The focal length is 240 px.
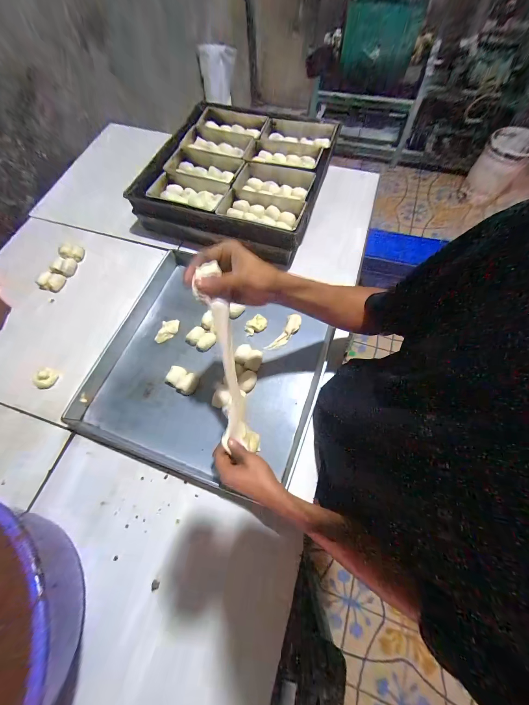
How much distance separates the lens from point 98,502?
0.445 m

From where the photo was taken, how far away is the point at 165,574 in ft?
1.329

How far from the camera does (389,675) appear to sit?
3.257 feet

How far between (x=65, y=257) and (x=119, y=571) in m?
0.736

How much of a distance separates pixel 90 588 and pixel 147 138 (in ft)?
3.884

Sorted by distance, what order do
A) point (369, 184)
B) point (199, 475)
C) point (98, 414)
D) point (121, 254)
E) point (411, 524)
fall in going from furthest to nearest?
point (369, 184) > point (121, 254) > point (98, 414) > point (199, 475) > point (411, 524)

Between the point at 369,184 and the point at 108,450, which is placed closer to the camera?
the point at 108,450

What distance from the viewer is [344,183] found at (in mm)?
942

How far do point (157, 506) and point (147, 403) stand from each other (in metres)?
0.199

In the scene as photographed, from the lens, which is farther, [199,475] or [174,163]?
[174,163]

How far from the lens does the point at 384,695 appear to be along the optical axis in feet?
3.191

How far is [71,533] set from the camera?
1.400 ft

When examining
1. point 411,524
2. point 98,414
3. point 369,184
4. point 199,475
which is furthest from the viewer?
point 369,184

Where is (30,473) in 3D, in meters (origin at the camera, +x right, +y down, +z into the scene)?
(-0.456, 0.235, 0.467)

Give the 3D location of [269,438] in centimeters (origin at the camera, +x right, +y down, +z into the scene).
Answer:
(1.1, 17.3, 48.2)

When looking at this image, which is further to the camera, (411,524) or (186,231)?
(186,231)

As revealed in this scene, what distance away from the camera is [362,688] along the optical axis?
98.0 centimetres

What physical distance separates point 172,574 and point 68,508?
22.7cm

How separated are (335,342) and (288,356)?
113mm

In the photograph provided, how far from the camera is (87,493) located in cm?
45.1

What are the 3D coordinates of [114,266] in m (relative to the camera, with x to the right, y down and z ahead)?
(-0.386, -0.221, 0.618)

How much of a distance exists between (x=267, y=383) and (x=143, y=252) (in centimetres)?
48.7

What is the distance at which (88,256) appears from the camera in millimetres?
611
